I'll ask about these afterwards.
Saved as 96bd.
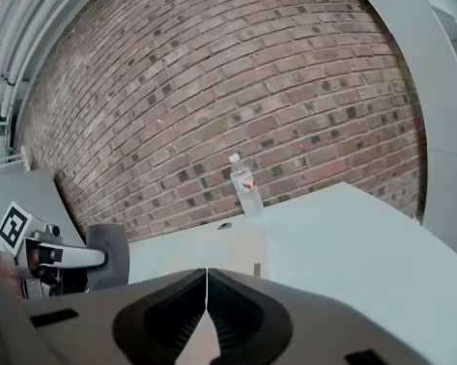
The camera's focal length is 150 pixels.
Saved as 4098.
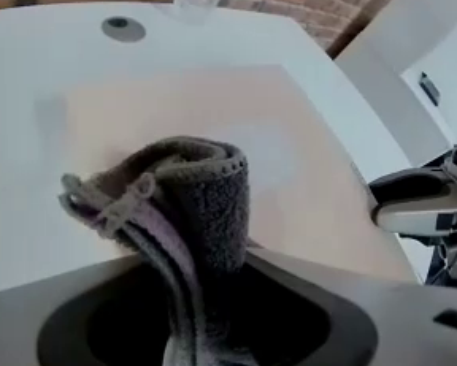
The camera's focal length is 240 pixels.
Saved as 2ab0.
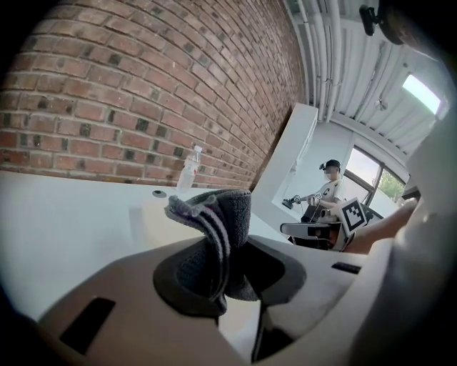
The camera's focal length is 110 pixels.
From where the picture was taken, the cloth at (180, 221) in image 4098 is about 3 inches away.
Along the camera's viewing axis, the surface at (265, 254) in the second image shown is 4 inches out.
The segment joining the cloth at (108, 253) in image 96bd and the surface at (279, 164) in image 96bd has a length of 22 inches.
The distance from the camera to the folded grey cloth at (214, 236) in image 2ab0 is 3 inches.
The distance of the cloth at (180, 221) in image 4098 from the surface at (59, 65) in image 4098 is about 9 inches.
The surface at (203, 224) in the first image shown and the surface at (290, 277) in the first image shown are 18 inches apart.
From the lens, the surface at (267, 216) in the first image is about 19 inches away.
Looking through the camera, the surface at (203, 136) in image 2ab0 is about 20 inches away.
